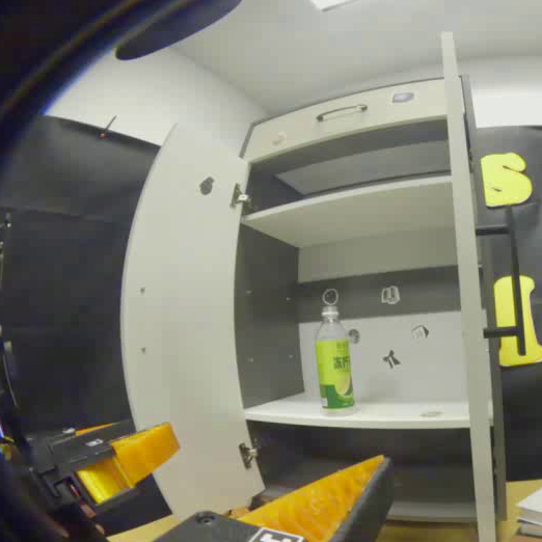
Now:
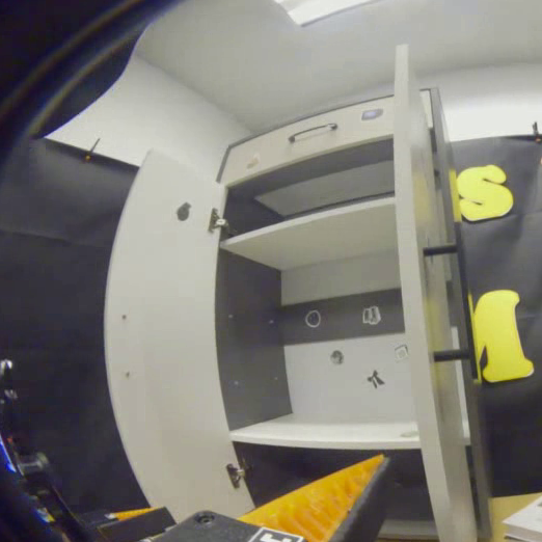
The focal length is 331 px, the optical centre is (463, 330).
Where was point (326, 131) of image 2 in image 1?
[356, 111]
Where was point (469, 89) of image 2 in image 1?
[489, 79]
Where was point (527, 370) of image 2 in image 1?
[540, 355]
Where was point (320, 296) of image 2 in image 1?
[337, 274]
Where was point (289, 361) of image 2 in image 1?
[303, 339]
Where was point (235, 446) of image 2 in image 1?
[248, 425]
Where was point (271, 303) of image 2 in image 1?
[288, 280]
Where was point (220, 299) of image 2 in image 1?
[239, 275]
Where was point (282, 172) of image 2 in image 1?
[308, 151]
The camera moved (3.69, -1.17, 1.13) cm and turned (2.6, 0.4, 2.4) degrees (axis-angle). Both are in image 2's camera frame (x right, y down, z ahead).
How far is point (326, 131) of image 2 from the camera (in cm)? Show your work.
Same point in image 1: (356, 111)
Lens distortion: too large to triangulate
Depth ≈ 52.1 cm
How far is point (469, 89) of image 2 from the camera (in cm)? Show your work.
Same point in image 1: (489, 79)
Lens distortion: too large to triangulate
Depth ≈ 114.6 cm
